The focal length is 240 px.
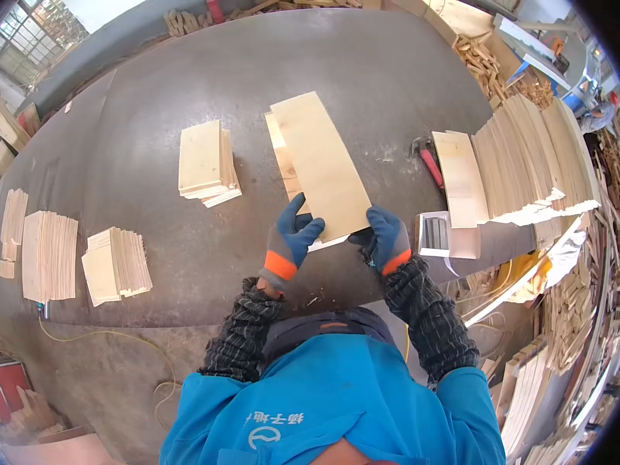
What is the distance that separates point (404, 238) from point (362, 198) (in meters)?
0.11

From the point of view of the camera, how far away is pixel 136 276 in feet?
1.88

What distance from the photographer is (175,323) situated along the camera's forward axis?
2.113 feet

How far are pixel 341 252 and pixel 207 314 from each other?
0.45 metres

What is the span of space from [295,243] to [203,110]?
0.71 m

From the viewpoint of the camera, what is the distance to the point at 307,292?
0.66 meters

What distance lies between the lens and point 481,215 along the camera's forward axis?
2.234ft

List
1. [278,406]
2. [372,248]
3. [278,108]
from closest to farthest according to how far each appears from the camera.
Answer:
[278,406] → [372,248] → [278,108]

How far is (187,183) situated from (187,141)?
0.419ft

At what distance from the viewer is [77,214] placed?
0.68m

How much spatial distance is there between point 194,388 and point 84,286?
0.84 metres

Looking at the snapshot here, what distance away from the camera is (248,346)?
0.37 metres

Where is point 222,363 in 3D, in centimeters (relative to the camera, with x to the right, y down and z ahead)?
(-15.1, 23.0, 35.3)

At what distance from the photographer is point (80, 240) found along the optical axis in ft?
2.21

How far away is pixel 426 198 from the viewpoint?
0.71 meters

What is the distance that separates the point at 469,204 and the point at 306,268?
593 millimetres

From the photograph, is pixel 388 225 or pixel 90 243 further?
pixel 90 243

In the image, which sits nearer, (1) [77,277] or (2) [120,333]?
(1) [77,277]

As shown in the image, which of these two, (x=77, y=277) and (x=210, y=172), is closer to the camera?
(x=210, y=172)

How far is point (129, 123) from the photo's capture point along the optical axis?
0.76 meters

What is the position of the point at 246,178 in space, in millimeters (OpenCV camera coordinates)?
(-197, -170, 713)

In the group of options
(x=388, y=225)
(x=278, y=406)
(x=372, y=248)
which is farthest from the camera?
(x=372, y=248)

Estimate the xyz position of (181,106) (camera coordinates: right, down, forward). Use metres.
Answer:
(-0.514, -0.525, 0.776)
